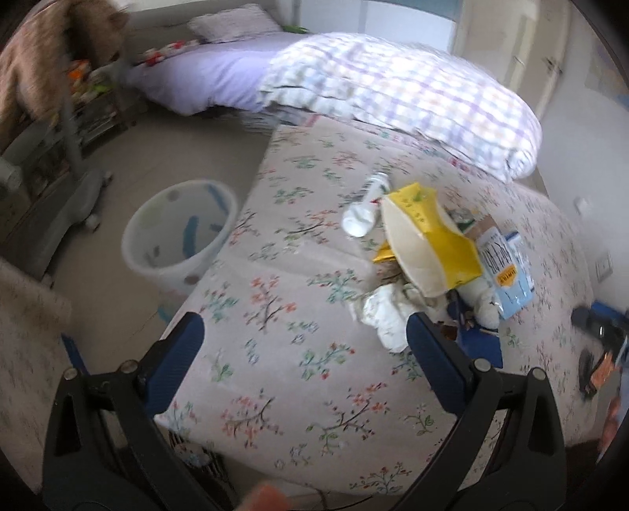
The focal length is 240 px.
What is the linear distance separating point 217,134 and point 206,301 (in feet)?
3.383

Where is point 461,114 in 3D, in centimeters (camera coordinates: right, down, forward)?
(30.4, -25.8, 34.5)

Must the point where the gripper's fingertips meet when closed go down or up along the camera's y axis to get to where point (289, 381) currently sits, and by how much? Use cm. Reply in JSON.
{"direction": "down", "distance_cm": 8.5}

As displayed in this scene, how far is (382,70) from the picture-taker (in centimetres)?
41.6

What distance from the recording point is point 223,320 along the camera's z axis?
0.220 meters

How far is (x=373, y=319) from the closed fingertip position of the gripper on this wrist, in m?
0.102

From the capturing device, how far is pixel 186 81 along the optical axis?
2.480 feet

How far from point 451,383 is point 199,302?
0.233 meters

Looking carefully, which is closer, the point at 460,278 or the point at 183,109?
the point at 460,278

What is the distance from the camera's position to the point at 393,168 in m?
0.381

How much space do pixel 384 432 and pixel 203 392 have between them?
0.552ft

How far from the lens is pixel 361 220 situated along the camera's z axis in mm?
272

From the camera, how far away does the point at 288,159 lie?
37.4cm

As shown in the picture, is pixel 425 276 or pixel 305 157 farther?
pixel 305 157

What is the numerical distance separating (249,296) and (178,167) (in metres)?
0.861

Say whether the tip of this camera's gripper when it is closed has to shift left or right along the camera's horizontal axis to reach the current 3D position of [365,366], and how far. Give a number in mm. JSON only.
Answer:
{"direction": "right", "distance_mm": 57}

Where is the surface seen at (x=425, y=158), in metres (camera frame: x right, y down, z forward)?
(0.236, -0.172, 0.407)

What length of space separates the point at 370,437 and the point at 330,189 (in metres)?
0.310

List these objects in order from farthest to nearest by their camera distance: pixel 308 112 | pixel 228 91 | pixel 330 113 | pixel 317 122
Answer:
1. pixel 228 91
2. pixel 308 112
3. pixel 330 113
4. pixel 317 122

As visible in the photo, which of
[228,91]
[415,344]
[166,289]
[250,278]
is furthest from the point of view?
[228,91]

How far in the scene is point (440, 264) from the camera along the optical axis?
188 mm

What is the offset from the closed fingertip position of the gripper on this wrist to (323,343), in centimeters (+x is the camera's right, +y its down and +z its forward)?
(1.8, 5.6, 8.5)

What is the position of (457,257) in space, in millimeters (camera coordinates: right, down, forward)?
(134, 9, 183)

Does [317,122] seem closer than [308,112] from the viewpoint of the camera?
Yes

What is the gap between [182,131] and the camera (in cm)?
103.9

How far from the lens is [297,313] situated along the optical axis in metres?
0.232

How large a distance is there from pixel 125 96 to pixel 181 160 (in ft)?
3.070
